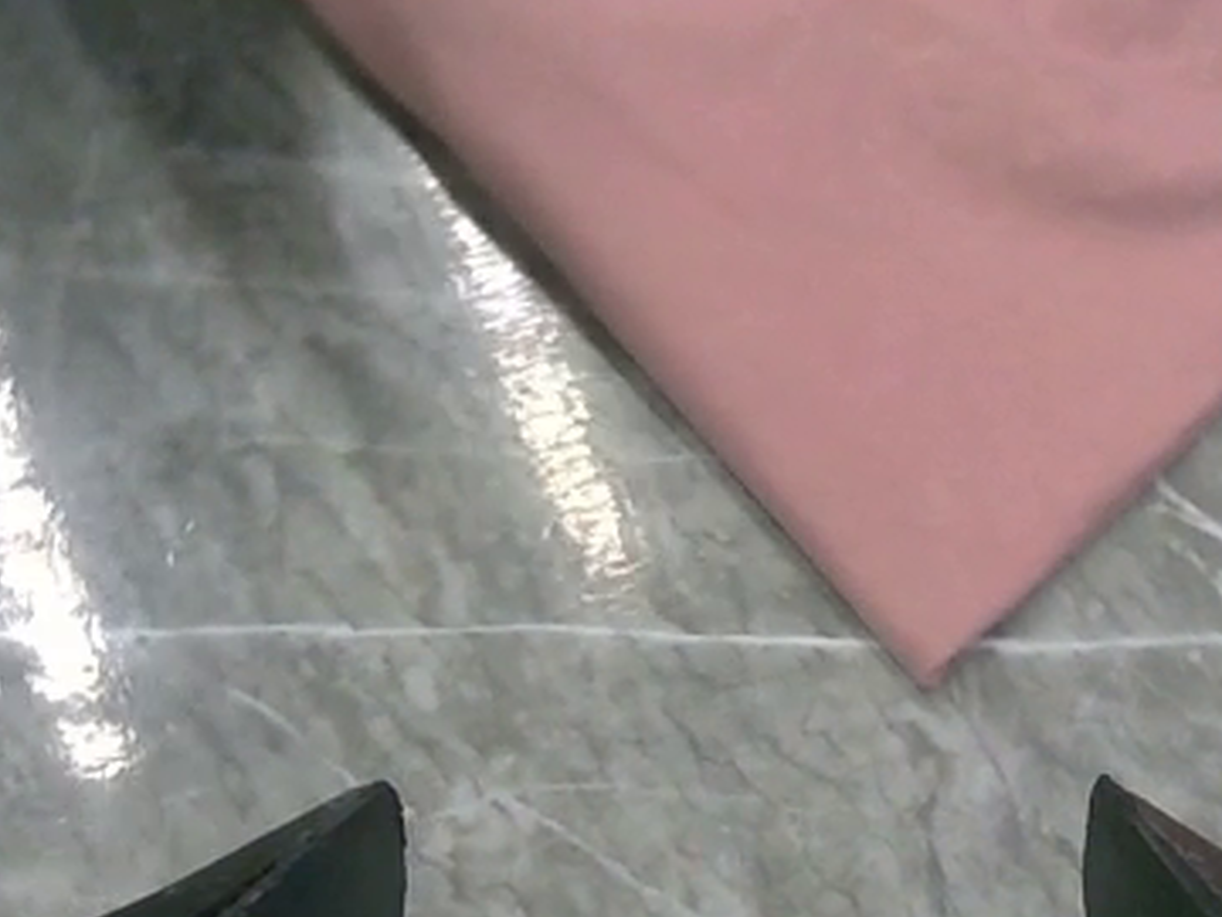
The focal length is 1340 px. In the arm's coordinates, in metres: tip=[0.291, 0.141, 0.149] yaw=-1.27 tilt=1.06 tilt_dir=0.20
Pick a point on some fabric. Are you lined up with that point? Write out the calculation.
Fabric: pixel (955, 161)
Where the gripper would land, going straight down: (648, 853)
Gap right in the picture ≈ 0.068 m
Gap up in the picture ≈ 0.163 m
Picture right, in the arm's axes = (cos(yaw), sin(yaw)) = (cos(-1.27), sin(-1.27)) = (0.296, -0.955)
Picture up, in the arm's axes = (-sin(yaw), cos(yaw)) = (0.955, 0.296)
Move = gap right * picture right + gap up * picture up = 0.068 * (0.296, -0.955) + 0.163 * (0.955, 0.296) = (0.176, -0.017) m
Goal = tip + move = (0.291, 0.141) + (0.176, -0.017) = (0.467, 0.124) m
Length of the move = sqrt(0.176^2 + (-0.017)^2) = 0.177 m
Lined up (within 0.02 m)? 0.177 >= 0.02, so no
